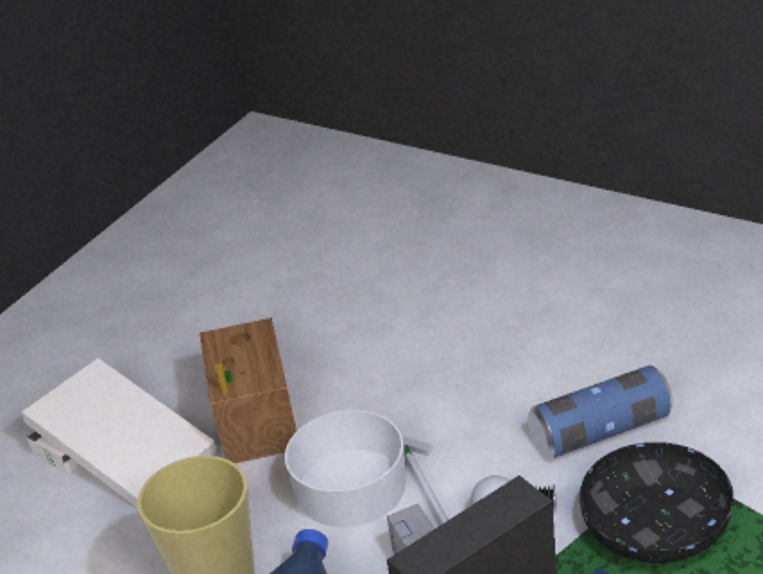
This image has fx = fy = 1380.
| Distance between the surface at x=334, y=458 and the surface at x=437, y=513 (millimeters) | 137 mm |
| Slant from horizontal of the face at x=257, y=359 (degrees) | 0° |
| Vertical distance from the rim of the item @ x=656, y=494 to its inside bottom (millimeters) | 33 mm |
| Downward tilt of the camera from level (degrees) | 36° |
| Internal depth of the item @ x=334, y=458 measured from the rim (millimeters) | 48 mm |
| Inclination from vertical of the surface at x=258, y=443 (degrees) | 0° |
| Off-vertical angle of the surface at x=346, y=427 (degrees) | 4° |
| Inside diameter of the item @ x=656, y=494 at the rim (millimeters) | 134 mm |
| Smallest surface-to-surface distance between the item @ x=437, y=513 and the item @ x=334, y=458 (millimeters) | 6 mm |
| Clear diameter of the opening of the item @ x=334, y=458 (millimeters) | 106 mm |
